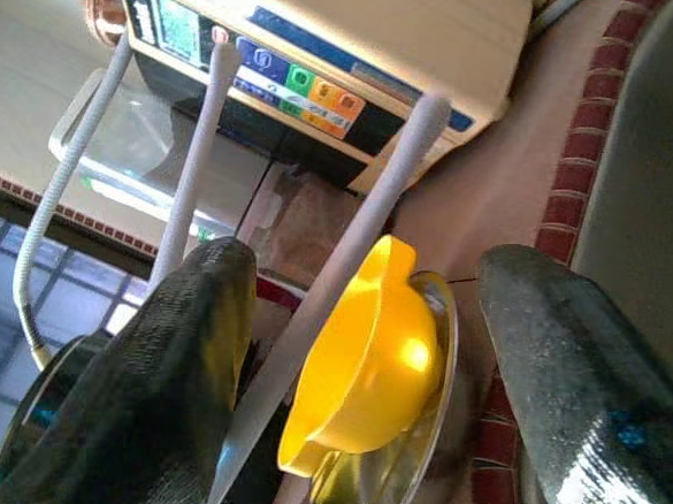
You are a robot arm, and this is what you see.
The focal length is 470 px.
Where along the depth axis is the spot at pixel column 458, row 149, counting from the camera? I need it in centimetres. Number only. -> 40.0
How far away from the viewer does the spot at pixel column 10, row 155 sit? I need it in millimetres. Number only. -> 860
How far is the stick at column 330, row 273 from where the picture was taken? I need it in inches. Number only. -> 4.3
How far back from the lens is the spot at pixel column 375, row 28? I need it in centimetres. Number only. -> 28.3
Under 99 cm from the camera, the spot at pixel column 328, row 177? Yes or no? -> yes
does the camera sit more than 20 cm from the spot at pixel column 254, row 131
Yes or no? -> yes
